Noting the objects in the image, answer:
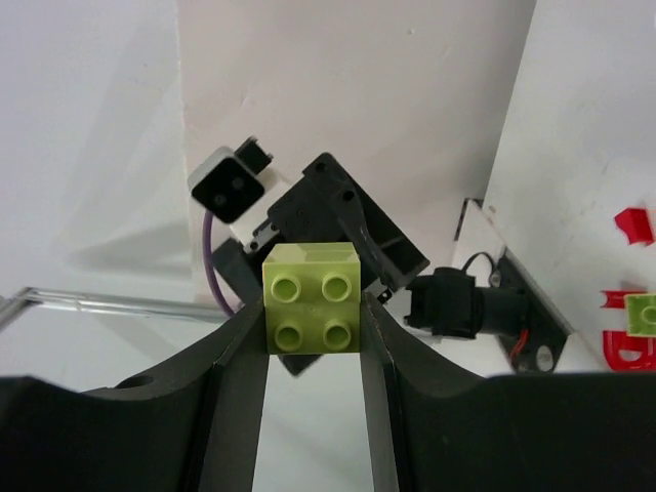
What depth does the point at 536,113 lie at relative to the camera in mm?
544

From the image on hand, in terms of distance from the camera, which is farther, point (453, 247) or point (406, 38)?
point (453, 247)

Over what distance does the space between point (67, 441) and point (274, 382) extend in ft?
3.550

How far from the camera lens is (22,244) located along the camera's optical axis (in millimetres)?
908

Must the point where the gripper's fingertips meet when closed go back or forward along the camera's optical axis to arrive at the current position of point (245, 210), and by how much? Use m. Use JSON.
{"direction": "forward", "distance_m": 0.152}

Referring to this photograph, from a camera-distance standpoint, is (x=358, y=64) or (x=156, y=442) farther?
(x=358, y=64)

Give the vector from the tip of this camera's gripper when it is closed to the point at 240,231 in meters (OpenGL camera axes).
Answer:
(-0.061, 0.032, -0.151)

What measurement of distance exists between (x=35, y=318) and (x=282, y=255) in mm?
1093

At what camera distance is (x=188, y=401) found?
2.45 inches

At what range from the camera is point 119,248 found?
2.975 feet

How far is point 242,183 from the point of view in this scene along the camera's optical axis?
292 millimetres

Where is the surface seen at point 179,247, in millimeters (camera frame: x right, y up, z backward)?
(-334, 3, -901)

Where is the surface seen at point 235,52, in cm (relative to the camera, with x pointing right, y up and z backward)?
(-15.7, 32.6, -66.8)

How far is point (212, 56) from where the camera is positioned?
671mm

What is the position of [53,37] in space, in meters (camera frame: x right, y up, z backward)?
(-0.493, 0.378, -0.715)

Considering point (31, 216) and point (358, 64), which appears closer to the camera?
point (358, 64)

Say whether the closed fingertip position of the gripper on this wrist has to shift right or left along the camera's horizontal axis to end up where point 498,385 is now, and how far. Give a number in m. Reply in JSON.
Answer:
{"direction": "right", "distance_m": 0.019}

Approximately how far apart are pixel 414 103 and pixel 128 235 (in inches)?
26.03

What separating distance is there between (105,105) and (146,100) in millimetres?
82

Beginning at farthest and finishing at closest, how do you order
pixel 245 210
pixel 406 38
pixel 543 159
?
pixel 406 38, pixel 543 159, pixel 245 210

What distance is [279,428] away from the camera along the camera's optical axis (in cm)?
114.2

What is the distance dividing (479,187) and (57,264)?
944 mm

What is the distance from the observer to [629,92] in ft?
1.209

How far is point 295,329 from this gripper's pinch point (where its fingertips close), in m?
0.019

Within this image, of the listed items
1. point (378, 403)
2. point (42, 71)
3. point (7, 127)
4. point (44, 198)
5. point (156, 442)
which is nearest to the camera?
point (156, 442)

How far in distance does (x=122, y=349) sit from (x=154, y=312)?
209 mm

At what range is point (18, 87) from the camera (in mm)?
755
